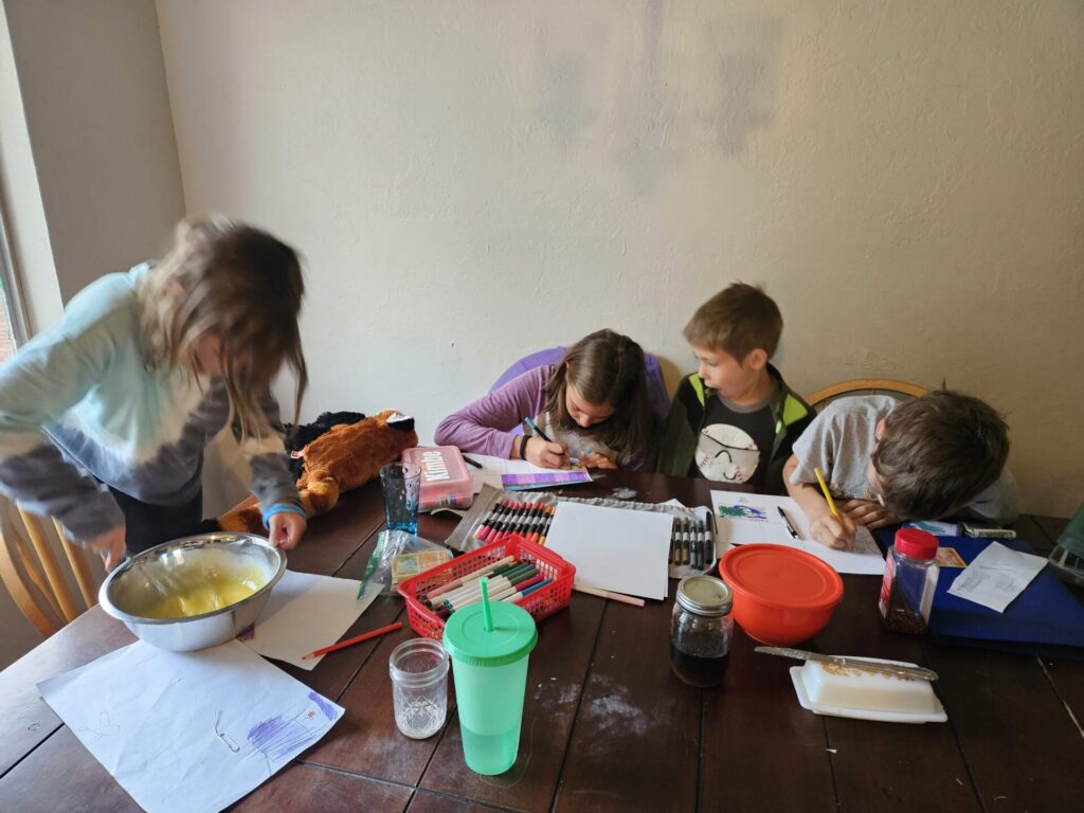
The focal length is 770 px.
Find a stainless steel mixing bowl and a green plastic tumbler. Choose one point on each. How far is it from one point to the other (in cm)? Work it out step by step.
Stainless steel mixing bowl: at (172, 568), depth: about 104.6 cm
Green plastic tumbler: at (489, 679), depth: about 78.1 cm
Gap in the image plane: about 45.3 cm
Depth gap = 104.6 - 78.1 = 26.5 cm
Total distance = sqrt(gap in the image plane^2 + depth gap^2) = sqrt(45.3^2 + 26.5^2) = 52.5 cm
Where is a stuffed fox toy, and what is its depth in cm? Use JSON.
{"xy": [337, 464], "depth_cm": 134.5}
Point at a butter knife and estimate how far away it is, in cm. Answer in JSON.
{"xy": [852, 662], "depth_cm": 91.4}
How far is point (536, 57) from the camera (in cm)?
188.1
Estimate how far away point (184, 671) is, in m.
0.919
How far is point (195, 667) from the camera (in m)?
0.927
